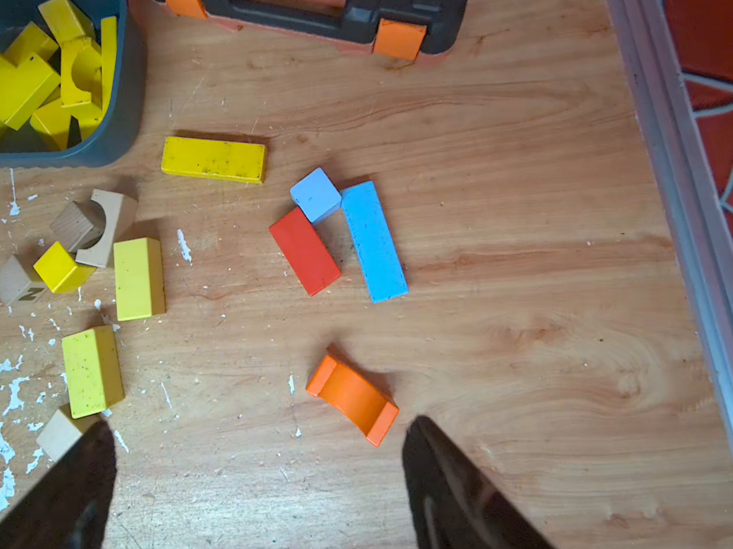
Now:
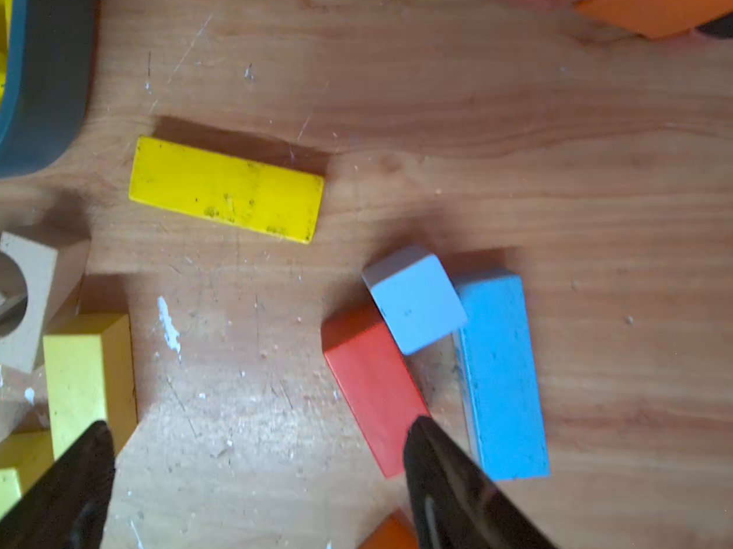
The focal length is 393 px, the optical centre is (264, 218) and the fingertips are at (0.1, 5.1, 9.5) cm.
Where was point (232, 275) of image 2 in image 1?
[220, 210]
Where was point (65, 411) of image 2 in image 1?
[125, 286]
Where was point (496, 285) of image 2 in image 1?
[360, 187]
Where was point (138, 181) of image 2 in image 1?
[166, 159]
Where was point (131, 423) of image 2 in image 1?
[162, 311]
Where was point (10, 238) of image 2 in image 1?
[97, 191]
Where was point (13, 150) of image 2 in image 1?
[105, 140]
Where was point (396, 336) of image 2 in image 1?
[306, 214]
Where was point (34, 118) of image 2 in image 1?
[116, 125]
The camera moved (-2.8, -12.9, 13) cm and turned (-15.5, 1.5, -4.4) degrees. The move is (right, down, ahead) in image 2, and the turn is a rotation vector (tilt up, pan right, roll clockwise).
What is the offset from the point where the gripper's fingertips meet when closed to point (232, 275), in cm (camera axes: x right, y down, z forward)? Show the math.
Match in image 1: (220, 210)
Lens distortion: small
Corrected for the turn = (220, 210) rotated by (15.5, -1.5, 4.4) degrees = (212, 96)
Disparity in y = 96 - 275 = -179 px
Pixels from centre = 96 - 218 = -122 px
Depth = (focal length × move down - pixels from centre × move ahead) / disparity = (393 × (-12.9) - (-122) × 13) / (-179) = (-5069.7 - (-1586)) / (-179) = -3483.7 / (-179) = 19.5 cm
Right of the camera = (x - centre x) × depth / focal length = (232 - 264) × 19.5 / 393 = -1.6 cm
Down from the camera = (y - centre y) × depth / focal length = (275 - 218) × 19.5 / 393 = 2.8 cm
Offset = (right, down, depth) - fingertips = (-1.6, 2.8, 19.5) - (0.1, 5.1, 9.5) = (-1.7, -2.3, 10.0) cm
Would the fingertips close on that exact spot? no
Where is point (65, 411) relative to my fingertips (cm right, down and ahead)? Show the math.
Match in image 1: (125, 286)
Lens distortion: small
Corrected for the turn = (125, 286) rotated by (15.5, -1.5, 4.4) degrees = (113, 168)
Disparity in y = 168 - 411 = -243 px
Pixels from centre = 168 - 218 = -50 px
Depth = (focal length × move down - pixels from centre × move ahead) / disparity = (393 × (-12.9) - (-50) × 13) / (-243) = (-5069.7 - (-650)) / (-243) = -4419.7 / (-243) = 18.2 cm
Right of the camera ≈ -9.2 cm
Down from the camera ≈ 8.4 cm
Offset = (right, down, depth) - fingertips = (-9.2, 8.4, 18.2) - (0.1, 5.1, 9.5) = (-9.3, 3.3, 8.7) cm
Would the fingertips close on that exact spot? no
